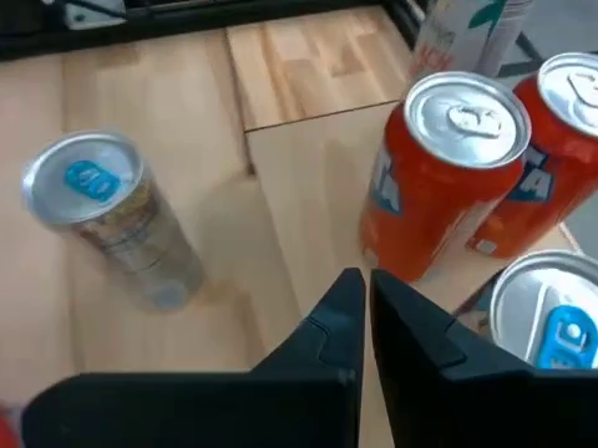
Check whether the distance from the camera to the blue-tabbed can at (x=560, y=326) is below 5 centimeters. Return a boolean.

false

For this image, determine the depth of pixel (x=132, y=157).

20 centimeters

Range to pixel (x=487, y=88)?

17 centimeters

Camera distance of pixel (x=485, y=326)?

11 centimeters

distance camera pixel (x=523, y=50)

167 centimeters

